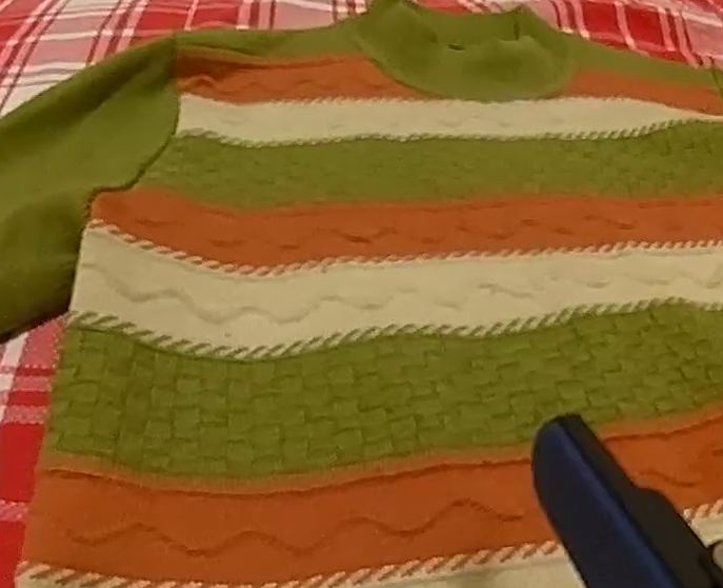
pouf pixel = No pouf in this image.
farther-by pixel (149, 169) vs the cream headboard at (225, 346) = Not in frame.
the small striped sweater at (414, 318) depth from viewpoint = 23 cm.
